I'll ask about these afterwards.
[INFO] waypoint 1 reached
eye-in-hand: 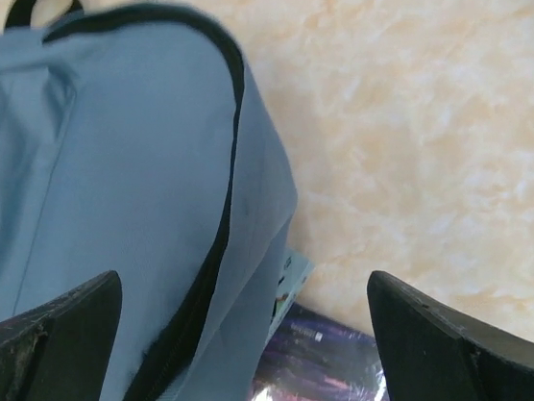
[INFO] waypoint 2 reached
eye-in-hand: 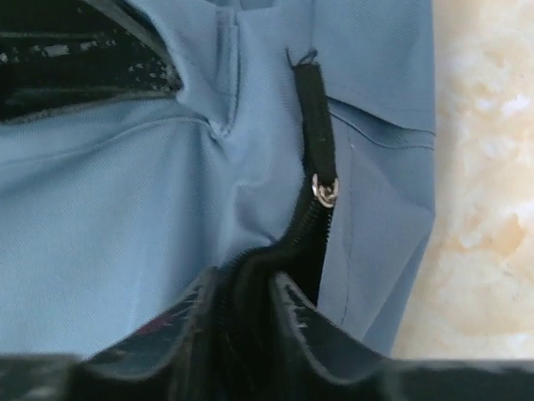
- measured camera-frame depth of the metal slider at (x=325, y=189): 0.141 m
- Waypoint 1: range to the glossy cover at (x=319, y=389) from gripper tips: 0.189 m
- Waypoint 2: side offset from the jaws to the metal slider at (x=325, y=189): Right: 0.027 m
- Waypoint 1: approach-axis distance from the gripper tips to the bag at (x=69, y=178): 0.104 m
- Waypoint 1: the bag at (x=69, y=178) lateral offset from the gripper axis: Left: 0.111 m
